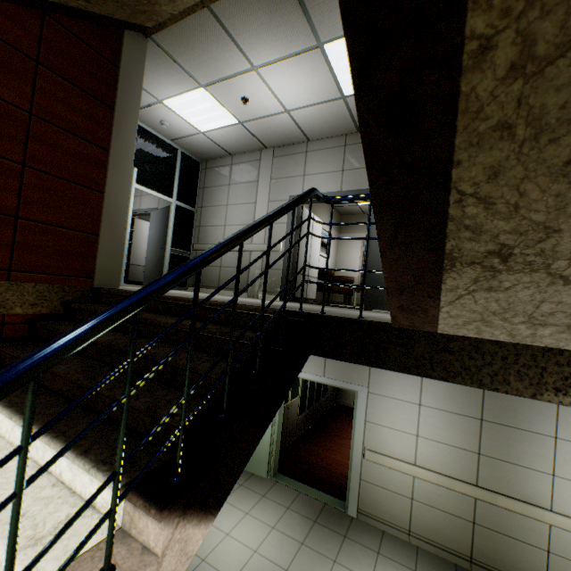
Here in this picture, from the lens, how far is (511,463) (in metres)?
3.96

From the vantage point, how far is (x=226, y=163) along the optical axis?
6840 mm

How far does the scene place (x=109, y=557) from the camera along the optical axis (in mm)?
963

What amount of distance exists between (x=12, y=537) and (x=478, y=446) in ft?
17.0

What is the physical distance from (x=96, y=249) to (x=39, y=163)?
0.96 metres

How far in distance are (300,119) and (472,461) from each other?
615cm

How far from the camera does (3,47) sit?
252cm

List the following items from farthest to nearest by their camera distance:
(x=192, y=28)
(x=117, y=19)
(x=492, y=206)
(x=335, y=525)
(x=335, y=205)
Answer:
(x=335, y=205) > (x=335, y=525) > (x=192, y=28) > (x=117, y=19) > (x=492, y=206)

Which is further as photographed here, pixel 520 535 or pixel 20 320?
pixel 520 535

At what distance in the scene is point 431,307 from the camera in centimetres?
136

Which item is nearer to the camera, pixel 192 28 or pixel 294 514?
pixel 192 28

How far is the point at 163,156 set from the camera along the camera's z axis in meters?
6.27

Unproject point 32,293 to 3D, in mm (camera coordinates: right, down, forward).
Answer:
(-2480, 74, 2799)

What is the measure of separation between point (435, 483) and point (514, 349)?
3.94 meters

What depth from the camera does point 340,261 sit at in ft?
34.5

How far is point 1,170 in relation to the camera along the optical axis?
8.41 feet

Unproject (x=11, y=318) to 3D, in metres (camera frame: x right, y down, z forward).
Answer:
(-2.59, 0.31, 2.69)

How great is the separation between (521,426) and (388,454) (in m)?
1.93

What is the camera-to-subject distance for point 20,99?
2.65 m

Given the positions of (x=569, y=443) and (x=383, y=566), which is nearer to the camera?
(x=569, y=443)

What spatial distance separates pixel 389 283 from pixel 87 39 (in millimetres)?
4129

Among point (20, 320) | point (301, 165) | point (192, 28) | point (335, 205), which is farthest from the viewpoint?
point (335, 205)

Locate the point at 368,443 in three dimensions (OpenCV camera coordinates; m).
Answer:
(1.42, 2.69, 4.85)
